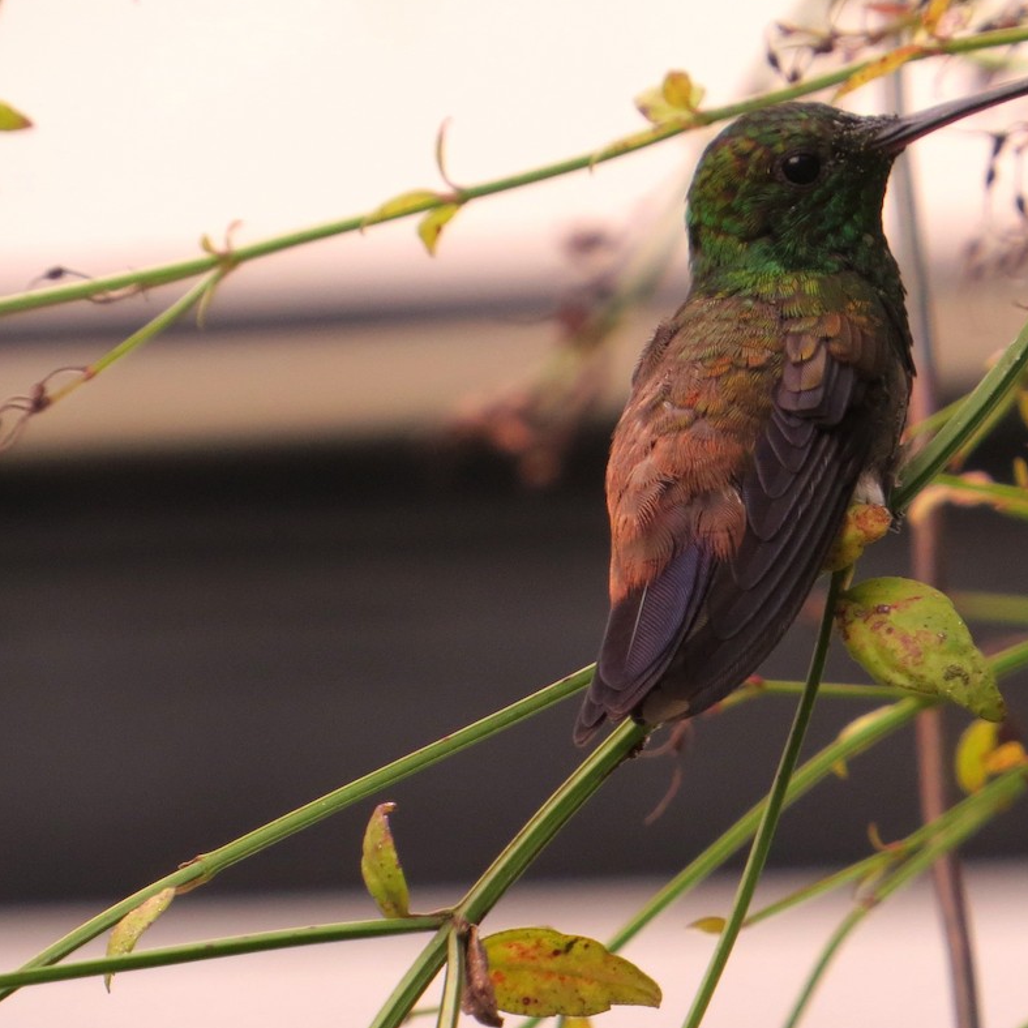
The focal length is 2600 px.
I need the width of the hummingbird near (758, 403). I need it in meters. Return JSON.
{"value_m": 0.027}
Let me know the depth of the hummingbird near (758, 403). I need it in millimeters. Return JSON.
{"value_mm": 265}
